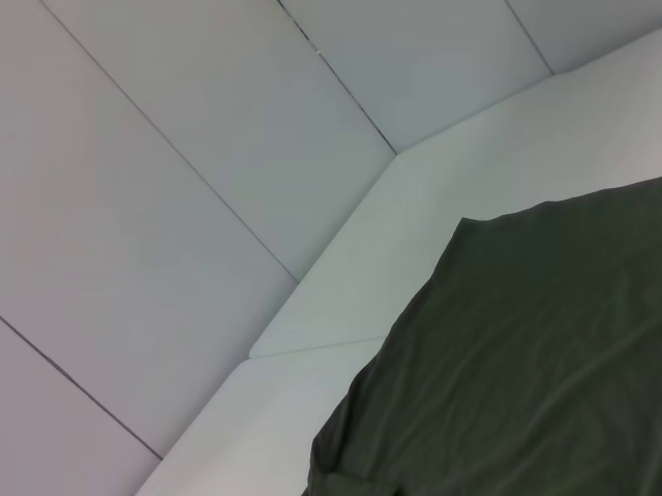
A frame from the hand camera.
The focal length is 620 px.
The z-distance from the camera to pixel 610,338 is 48.0 cm.
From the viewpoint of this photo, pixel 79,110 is 99.9 cm away.
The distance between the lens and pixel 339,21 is 124.3 cm.
